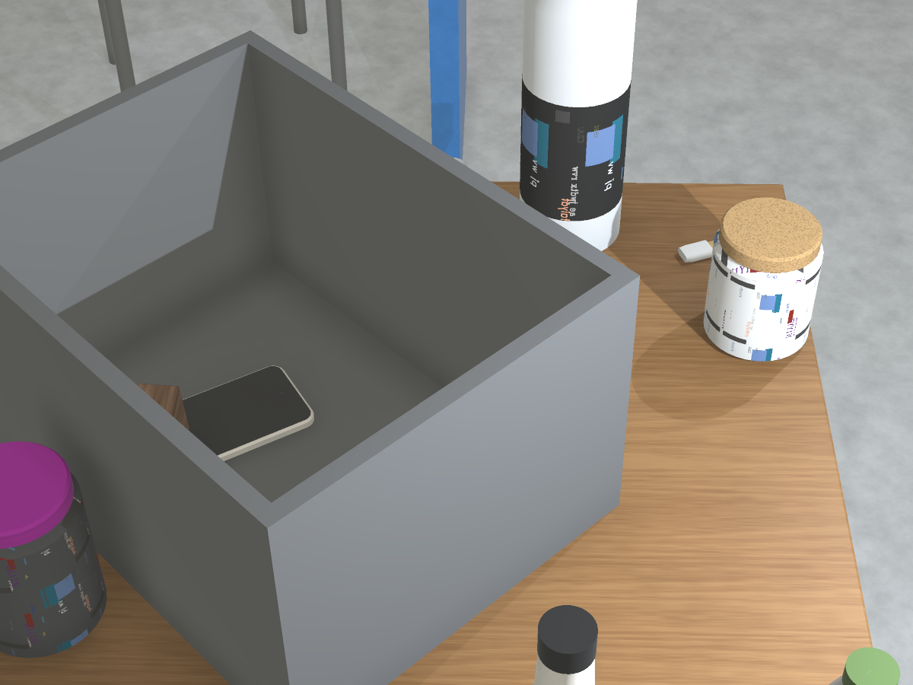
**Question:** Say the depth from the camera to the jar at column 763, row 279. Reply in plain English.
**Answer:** Around 1200 millimetres.

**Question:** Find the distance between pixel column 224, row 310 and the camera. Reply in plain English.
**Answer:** 1310 millimetres.

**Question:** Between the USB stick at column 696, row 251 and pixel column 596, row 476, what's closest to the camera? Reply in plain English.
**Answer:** Pretty sure it's pixel column 596, row 476.

